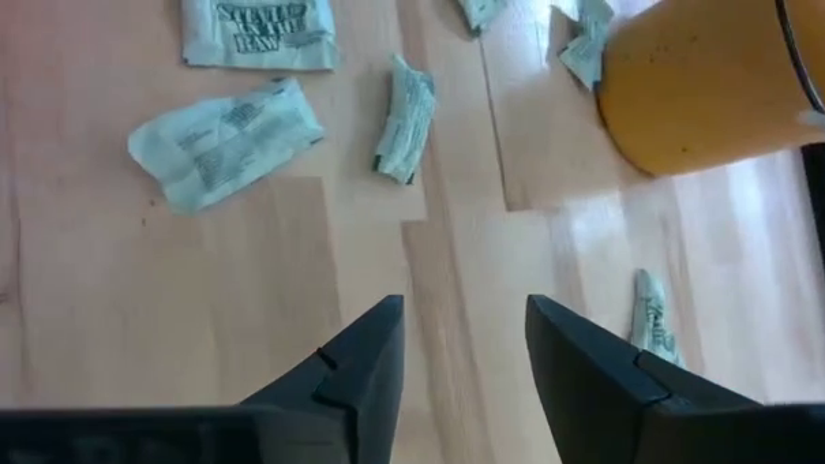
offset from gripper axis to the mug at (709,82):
11.7 cm right / 5.3 cm up
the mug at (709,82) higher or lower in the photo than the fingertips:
higher
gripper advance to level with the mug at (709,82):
12.2 cm
